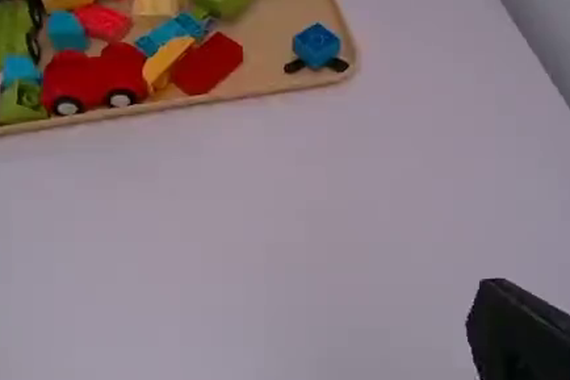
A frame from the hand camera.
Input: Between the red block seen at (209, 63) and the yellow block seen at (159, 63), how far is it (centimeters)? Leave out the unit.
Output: 4.6
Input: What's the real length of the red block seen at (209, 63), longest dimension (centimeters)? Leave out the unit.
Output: 6.7
